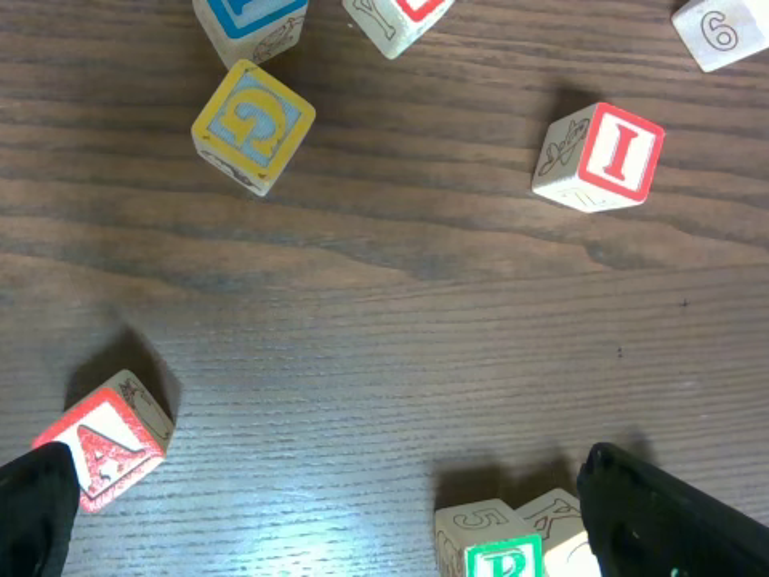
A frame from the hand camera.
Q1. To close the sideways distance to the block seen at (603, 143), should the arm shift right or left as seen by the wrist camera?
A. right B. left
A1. A.

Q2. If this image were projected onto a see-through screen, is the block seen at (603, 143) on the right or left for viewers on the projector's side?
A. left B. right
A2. B.

